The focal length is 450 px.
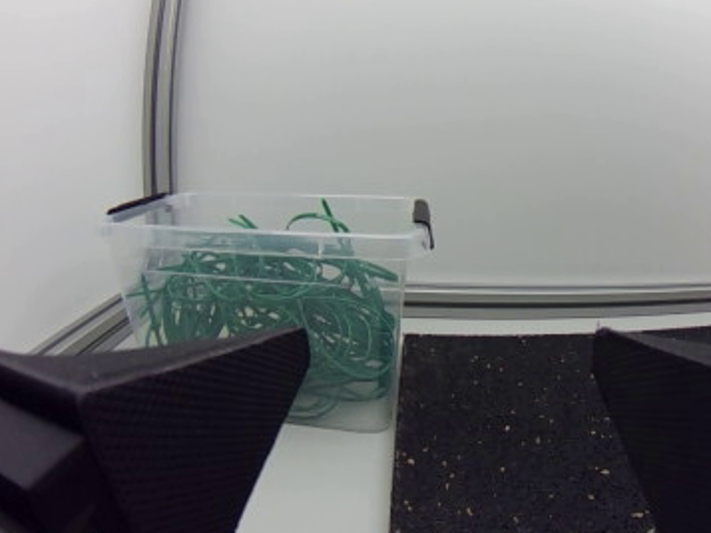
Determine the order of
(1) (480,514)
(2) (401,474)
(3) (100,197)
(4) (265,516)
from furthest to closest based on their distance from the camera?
(3) (100,197) > (2) (401,474) > (4) (265,516) > (1) (480,514)

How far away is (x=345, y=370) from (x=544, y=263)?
39.7cm

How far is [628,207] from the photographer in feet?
1.876

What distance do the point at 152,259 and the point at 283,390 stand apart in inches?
11.22

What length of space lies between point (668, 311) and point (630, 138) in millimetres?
272

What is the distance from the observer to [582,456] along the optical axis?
0.965ft

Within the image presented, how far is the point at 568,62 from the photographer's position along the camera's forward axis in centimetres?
52.6

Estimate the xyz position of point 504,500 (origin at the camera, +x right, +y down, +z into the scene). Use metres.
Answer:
(0.092, 0.162, 0.265)

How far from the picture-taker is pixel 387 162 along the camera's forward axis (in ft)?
1.997

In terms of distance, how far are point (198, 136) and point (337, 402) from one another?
0.466 m

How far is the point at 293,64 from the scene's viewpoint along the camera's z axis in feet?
1.924

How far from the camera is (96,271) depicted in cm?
52.5

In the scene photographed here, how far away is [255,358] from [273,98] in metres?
0.586

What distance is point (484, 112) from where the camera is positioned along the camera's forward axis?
0.568m

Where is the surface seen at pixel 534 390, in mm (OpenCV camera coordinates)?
(165, 122, 393)

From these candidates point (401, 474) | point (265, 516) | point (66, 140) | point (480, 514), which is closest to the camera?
point (480, 514)

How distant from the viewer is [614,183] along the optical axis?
1.855 ft

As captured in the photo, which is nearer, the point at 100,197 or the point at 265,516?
the point at 265,516

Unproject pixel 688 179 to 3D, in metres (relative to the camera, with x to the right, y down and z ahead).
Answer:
(0.502, -0.125, 0.542)

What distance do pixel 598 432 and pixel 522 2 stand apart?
544mm

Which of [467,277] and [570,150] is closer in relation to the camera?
[570,150]

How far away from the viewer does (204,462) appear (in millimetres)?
72

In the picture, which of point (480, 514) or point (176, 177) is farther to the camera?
point (176, 177)
